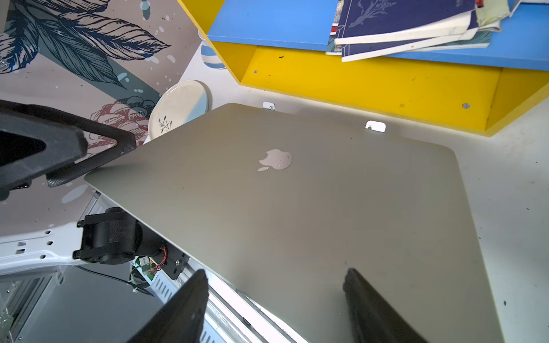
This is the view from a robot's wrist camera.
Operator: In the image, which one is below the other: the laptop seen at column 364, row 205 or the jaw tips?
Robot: The jaw tips appear below the laptop seen at column 364, row 205 in the image.
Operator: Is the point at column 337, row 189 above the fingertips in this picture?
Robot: Yes.
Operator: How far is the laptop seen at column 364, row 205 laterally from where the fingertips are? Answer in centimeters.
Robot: 6.7 cm right to line up with the laptop seen at column 364, row 205.
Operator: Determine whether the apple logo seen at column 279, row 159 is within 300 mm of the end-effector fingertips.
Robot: Yes
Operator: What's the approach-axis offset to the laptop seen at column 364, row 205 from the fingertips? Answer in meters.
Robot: 0.058 m in the pointing direction.
